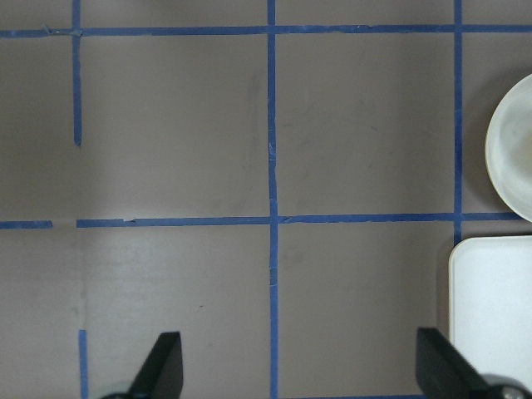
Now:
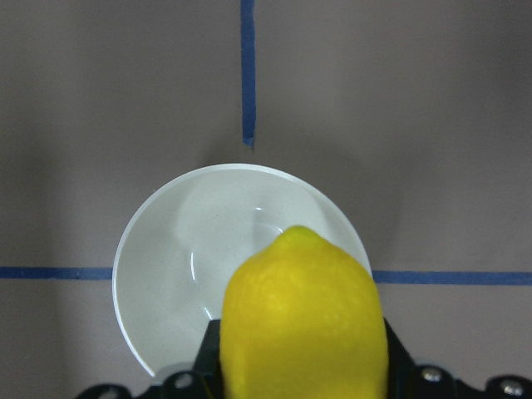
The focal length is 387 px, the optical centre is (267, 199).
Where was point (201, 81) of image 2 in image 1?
[49, 109]
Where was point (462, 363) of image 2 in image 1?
[207, 272]
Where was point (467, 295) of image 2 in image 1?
[206, 231]
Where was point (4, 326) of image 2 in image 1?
out of view
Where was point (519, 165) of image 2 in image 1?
[228, 156]
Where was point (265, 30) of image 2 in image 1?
[85, 81]
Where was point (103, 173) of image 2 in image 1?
out of view
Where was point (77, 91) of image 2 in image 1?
out of view
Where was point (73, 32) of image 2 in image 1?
out of view
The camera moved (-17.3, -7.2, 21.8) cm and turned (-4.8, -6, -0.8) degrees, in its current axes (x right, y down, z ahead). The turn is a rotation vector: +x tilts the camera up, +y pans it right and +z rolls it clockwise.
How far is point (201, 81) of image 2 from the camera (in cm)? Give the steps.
In image 1: (49, 109)
Lens distortion: small
Without the rotation = (49, 109) rotated by (4.8, 6, 0.8) degrees = (97, 77)
Parallax in x = 97 - 201 = -104 px
Pixels from centre = 97 - 267 = -170 px
Depth = (focal length × move right - pixels from centre × move ahead) / parallax = (387 × (-17.3) - (-170) × 21.8) / (-104) = (-6695.1 - (-3706)) / (-104) = -2989.1 / (-104) = 28.7 cm
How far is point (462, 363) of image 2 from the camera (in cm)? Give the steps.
In image 1: (207, 272)
Lens distortion: small
Without the rotation = (207, 272) rotated by (4.8, 6, 0.8) degrees = (248, 238)
Parallax in x = 248 - 462 = -214 px
Pixels from centre = 248 - 267 = -19 px
Depth = (focal length × move right - pixels from centre × move ahead) / parallax = (387 × (-17.3) - (-19) × 21.8) / (-214) = (-6695.1 - (-414.2)) / (-214) = -6280.9 / (-214) = 29.3 cm
